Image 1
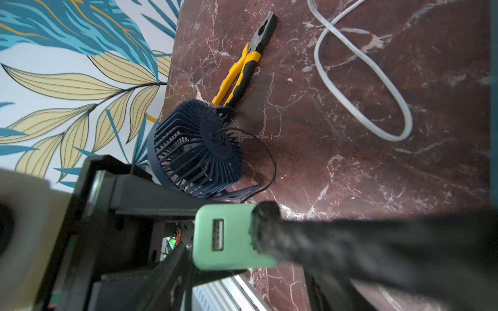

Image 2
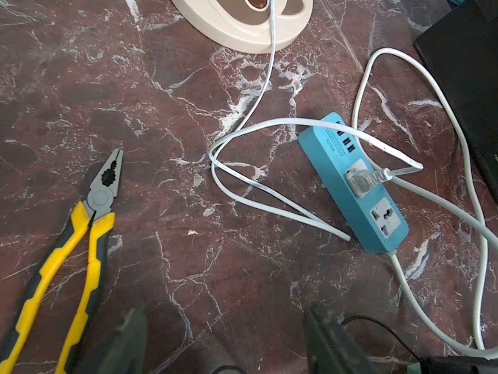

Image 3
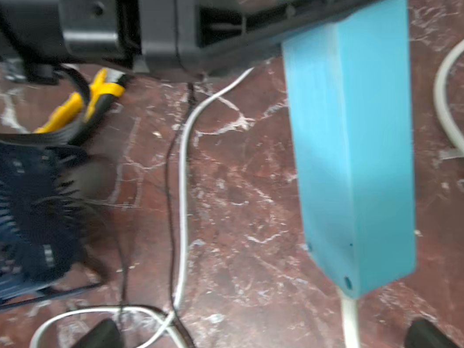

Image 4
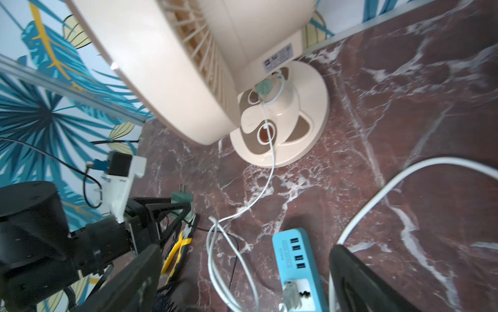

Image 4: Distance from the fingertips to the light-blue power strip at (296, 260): 0.205 m.
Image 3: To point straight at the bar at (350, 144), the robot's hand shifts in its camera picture up.
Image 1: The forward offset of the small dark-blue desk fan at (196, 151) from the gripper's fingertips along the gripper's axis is 0.134 m.
